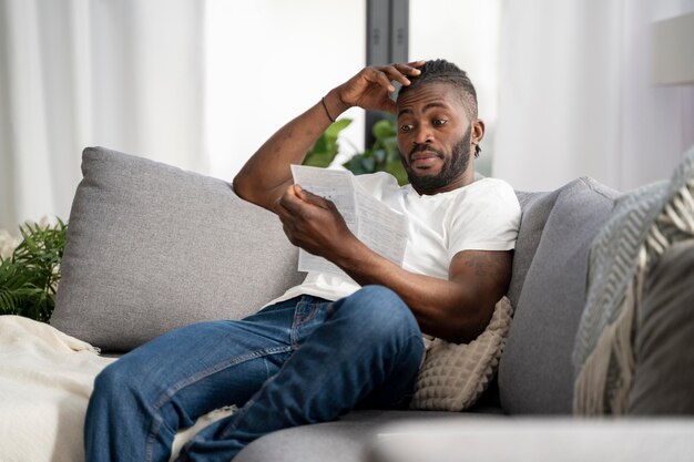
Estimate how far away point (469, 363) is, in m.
1.825
